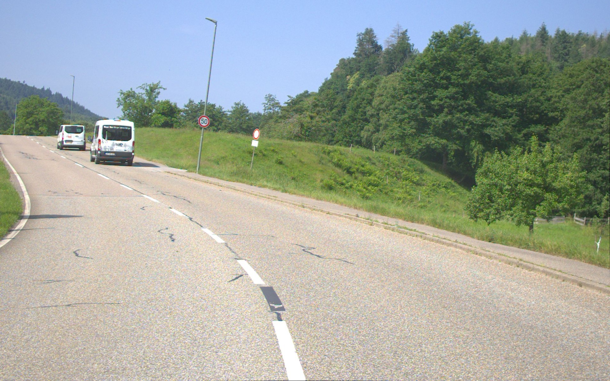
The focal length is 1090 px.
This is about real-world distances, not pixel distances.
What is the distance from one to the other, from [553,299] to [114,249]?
8143 millimetres

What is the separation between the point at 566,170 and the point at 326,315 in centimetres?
4037

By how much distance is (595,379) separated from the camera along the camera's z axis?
7.94 meters

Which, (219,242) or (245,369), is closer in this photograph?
(245,369)

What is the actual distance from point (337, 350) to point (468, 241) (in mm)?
10709

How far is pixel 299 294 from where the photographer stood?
12631 millimetres

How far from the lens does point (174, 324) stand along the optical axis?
409 inches

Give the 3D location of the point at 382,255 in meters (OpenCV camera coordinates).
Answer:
(1.28, 1.09, 17.50)

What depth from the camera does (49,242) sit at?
1908 centimetres

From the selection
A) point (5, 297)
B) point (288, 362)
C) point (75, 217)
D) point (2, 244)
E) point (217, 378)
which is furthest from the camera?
point (75, 217)

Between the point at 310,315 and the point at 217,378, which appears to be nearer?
the point at 217,378

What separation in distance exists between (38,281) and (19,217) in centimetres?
878

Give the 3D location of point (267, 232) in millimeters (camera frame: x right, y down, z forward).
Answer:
(-718, 900, 21660)

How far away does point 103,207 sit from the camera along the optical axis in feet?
90.1

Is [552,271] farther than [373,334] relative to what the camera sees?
Yes

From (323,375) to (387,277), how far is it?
6.53 metres

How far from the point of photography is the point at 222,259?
54.5 feet

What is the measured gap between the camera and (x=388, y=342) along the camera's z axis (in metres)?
9.55

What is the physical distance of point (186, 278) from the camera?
14.2m

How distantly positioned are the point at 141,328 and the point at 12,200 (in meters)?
18.8

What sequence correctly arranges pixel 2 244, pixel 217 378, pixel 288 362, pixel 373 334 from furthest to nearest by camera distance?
pixel 2 244 → pixel 373 334 → pixel 288 362 → pixel 217 378

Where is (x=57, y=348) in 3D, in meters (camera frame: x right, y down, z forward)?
(-2.03, 1.33, 8.99)

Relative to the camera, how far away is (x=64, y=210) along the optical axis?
26316 mm
